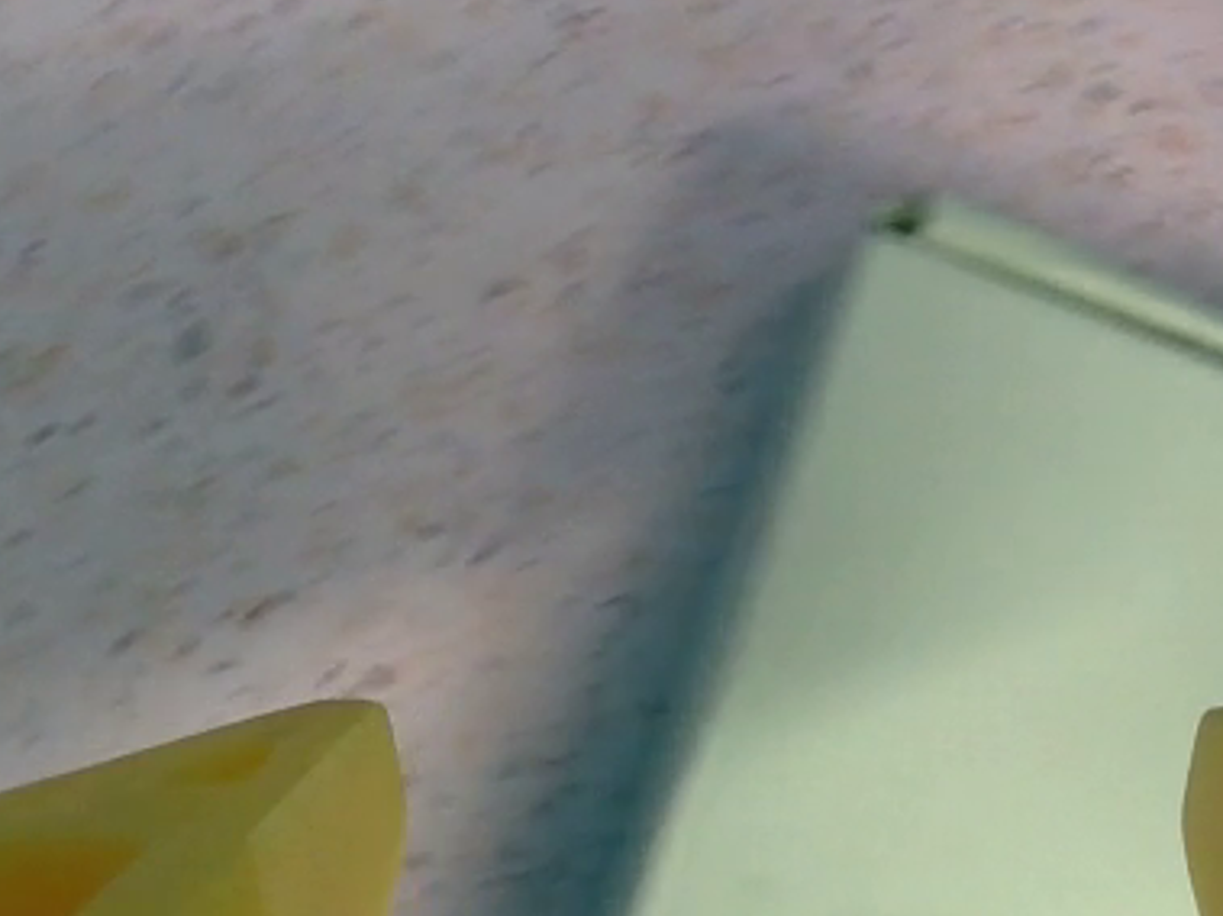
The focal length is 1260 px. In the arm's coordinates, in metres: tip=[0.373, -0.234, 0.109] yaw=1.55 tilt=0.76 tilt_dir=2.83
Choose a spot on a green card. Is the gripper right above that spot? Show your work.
Green card: at (1079, 511)
Spot straight below the gripper: (621, 701)
Error right in the picture ~ 0.051 m
Error up in the picture ~ 0.025 m
Picture right, in the arm's axes = (cos(yaw), sin(yaw)) = (cos(1.55), sin(1.55)) = (0.021, 1.000)
Picture up, in the arm's axes = (-sin(yaw), cos(yaw)) = (-1.000, 0.021)
Move = error right * picture right + error up * picture up = 0.051 * (0.021, 1.000) + 0.025 * (-1.000, 0.021) = (-0.024, 0.052) m
Goal = tip + move = (0.373, -0.234) + (-0.024, 0.052) = (0.349, -0.182) m
Length of the move = sqrt((-0.024)**2 + 0.052**2) = 0.057 m
Lined up (within 0.02 m)? 0.057 >= 0.02, so no
